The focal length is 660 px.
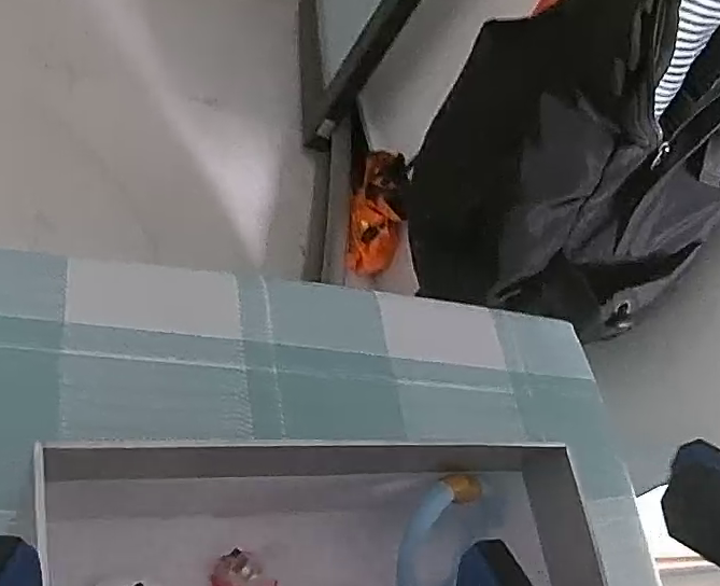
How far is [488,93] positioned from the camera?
0.557m

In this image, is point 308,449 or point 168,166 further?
point 168,166

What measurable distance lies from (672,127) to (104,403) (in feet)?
1.350

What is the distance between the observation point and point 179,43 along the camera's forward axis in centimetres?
115.7

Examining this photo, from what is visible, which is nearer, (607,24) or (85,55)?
(607,24)

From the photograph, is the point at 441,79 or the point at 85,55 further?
the point at 85,55

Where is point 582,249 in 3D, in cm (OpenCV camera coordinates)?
(17.2, -3.7, 49.2)

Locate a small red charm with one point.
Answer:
(244, 584)

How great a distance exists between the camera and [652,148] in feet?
1.398

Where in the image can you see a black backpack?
[657,112]

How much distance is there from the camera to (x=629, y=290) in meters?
0.473

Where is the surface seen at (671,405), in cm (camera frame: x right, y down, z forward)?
(26.6, 8.5, 51.2)

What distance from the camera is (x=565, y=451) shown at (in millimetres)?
229

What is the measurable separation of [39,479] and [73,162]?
32.57 inches

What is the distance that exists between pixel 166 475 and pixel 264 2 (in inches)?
57.55

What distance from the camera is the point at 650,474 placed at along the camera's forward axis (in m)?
0.513

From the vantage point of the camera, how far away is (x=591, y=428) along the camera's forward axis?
34.9 cm

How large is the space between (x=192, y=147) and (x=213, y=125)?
3.06 inches

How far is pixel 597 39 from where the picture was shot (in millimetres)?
388

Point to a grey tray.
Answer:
[56, 511]

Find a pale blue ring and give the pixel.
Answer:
[433, 543]
